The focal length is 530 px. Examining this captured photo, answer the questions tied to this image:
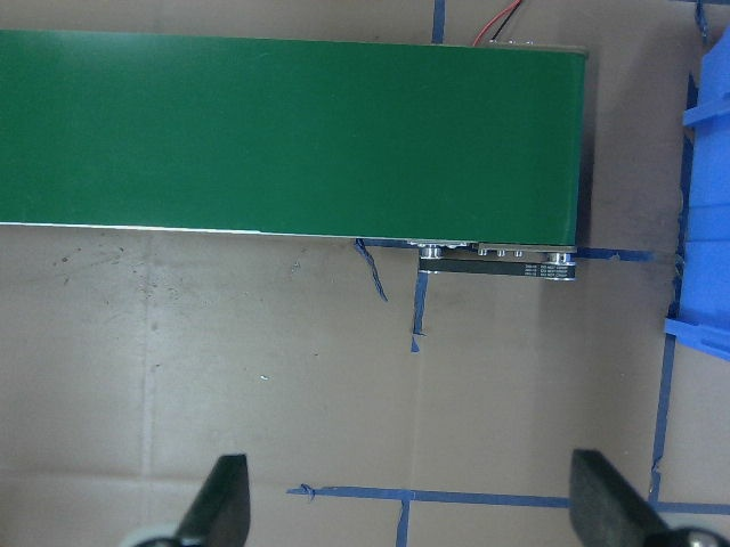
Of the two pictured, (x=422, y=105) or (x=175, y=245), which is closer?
(x=422, y=105)

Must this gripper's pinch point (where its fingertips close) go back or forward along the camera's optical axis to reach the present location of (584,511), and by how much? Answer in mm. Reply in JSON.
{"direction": "back", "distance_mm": 24}

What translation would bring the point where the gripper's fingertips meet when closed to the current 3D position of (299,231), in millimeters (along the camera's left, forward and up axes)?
(65, 255, 90)

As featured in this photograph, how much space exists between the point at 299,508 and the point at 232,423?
0.104 m

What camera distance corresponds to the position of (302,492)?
50.2 centimetres

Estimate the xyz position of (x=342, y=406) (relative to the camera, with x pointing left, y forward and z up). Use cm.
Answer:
(2.3, 49.8, -12.5)

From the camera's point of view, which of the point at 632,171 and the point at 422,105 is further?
the point at 632,171

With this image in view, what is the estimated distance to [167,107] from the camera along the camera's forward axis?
41.2cm

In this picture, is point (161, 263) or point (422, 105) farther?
point (161, 263)

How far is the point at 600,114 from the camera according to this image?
0.484 metres

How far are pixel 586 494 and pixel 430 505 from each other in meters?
0.406

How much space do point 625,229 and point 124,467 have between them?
0.519 meters

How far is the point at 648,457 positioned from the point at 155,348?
477mm

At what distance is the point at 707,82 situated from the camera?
18.34 inches

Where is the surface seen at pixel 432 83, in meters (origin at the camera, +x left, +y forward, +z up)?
(-0.051, 0.412, 0.148)

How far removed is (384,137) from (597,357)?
0.286 meters

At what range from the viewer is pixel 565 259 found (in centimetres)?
42.0

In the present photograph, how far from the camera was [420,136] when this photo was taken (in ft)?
1.359

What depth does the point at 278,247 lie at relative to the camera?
489 mm

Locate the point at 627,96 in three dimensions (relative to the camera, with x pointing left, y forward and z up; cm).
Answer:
(-23.8, 48.3, 16.2)

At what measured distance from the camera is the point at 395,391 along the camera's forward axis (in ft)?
1.633

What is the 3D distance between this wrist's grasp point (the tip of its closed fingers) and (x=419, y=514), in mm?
388

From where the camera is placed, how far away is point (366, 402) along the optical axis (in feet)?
1.634

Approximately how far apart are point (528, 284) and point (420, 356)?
12.1 cm

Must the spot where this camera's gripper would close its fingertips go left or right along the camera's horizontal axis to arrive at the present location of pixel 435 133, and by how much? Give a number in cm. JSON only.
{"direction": "right", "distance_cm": 4.1}
